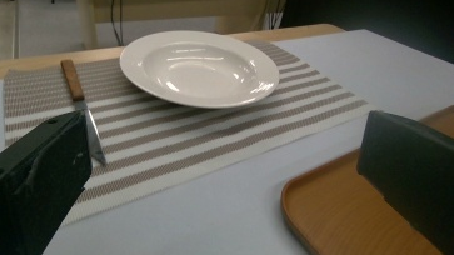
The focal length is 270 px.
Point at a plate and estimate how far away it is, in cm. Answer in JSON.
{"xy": [198, 68], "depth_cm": 40.4}
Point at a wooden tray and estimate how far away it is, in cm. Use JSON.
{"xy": [352, 230], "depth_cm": 22.0}
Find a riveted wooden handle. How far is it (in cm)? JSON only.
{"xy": [66, 63], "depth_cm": 37.0}
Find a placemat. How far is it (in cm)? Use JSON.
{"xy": [170, 141], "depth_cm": 28.4}
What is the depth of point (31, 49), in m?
1.88
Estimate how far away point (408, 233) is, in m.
0.22
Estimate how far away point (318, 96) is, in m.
0.39
